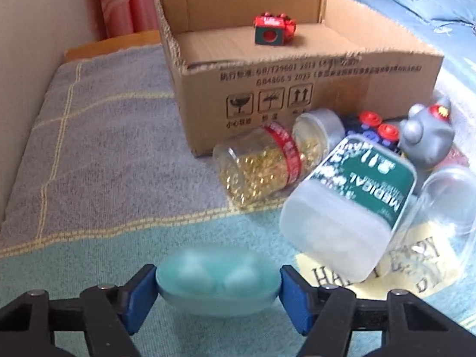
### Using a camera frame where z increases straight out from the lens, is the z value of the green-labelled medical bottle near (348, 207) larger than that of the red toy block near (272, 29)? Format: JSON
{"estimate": "no"}

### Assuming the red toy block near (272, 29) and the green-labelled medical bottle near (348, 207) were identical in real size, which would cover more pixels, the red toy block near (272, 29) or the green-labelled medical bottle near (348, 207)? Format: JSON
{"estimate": "the green-labelled medical bottle"}

